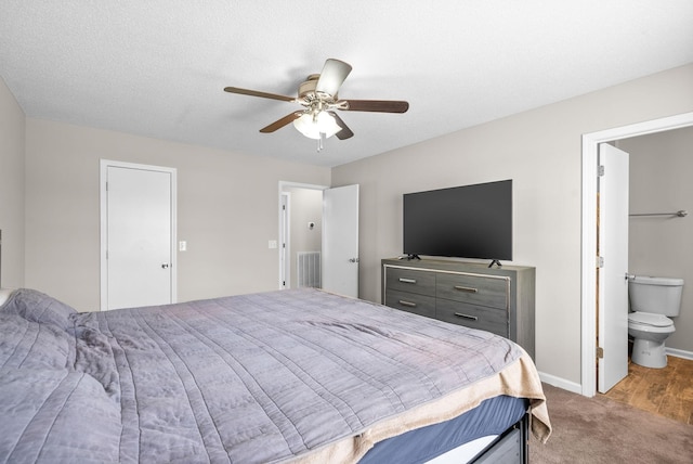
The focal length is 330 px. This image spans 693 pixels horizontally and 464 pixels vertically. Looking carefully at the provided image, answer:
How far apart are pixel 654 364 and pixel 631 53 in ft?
9.35

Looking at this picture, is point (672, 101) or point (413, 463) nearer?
point (413, 463)

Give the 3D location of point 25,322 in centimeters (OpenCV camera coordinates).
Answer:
(-130, 37, 133)

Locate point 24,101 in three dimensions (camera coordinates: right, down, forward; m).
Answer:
(-2.70, -1.10, 2.76)

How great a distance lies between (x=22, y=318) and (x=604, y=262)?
3700 millimetres

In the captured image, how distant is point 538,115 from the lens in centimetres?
290

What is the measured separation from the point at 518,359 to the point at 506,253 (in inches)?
61.7

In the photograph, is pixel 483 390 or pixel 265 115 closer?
pixel 483 390

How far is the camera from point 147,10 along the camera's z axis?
1.66 metres

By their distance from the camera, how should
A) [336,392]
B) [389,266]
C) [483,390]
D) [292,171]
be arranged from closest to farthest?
[336,392], [483,390], [389,266], [292,171]

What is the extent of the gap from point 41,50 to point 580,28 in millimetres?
3152

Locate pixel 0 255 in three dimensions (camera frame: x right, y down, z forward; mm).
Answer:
(-2514, 169, 2385)

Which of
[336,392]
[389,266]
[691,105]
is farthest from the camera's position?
[389,266]

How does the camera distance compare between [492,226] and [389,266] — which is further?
[389,266]

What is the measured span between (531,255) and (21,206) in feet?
15.3

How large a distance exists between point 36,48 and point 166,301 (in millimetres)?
2705

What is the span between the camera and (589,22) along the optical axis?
1.75 m

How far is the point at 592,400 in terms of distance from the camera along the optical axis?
2539 millimetres

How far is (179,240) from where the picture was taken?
3.95m

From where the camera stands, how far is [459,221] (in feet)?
10.8

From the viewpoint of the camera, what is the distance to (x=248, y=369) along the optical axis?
123 cm

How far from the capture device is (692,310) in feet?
10.8

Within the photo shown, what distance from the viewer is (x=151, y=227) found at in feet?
12.4
